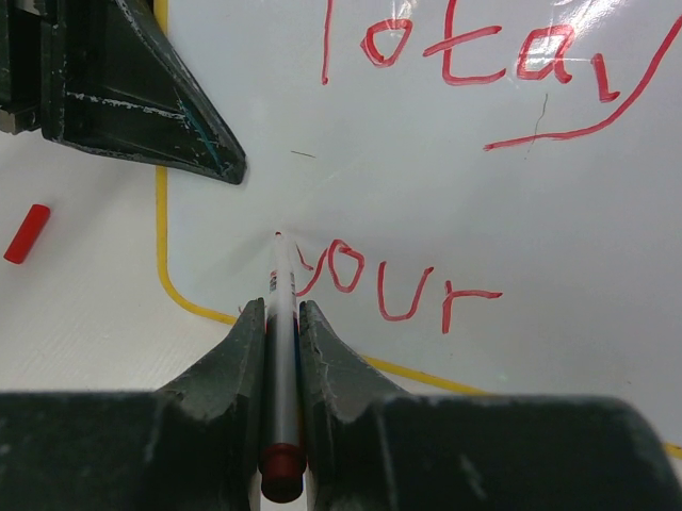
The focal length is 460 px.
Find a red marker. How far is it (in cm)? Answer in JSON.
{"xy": [37, 215], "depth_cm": 31.6}
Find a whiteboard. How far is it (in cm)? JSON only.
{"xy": [581, 218], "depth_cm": 19.1}
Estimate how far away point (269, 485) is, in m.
0.084
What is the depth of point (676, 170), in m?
0.173
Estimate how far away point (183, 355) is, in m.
0.279
